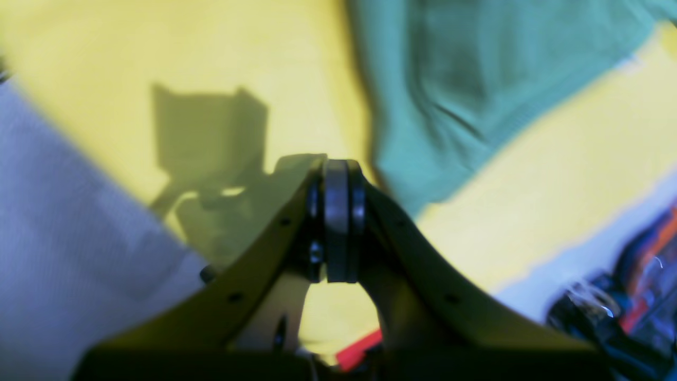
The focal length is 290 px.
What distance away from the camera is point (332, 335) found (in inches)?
8.54

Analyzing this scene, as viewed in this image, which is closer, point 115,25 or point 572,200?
point 115,25

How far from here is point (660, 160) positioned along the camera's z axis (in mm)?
269

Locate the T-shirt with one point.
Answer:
(465, 80)

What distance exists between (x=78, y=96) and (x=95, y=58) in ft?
0.048

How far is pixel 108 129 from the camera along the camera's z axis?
10.3 cm

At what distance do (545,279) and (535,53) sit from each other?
0.259 m

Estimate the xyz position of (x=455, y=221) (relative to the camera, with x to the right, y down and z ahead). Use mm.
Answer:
(80, 22, 201)

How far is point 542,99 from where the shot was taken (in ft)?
0.550

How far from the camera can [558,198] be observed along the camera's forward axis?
0.771 ft

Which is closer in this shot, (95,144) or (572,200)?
(95,144)

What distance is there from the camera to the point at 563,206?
244mm

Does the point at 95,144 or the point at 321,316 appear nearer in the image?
the point at 95,144

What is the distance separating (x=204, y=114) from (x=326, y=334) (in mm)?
174

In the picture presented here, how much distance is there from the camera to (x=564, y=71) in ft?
0.537

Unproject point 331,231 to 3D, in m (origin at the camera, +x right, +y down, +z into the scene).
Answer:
(-0.002, 0.013, 0.090)

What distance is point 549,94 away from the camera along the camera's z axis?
168 mm

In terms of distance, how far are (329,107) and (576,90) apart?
158mm
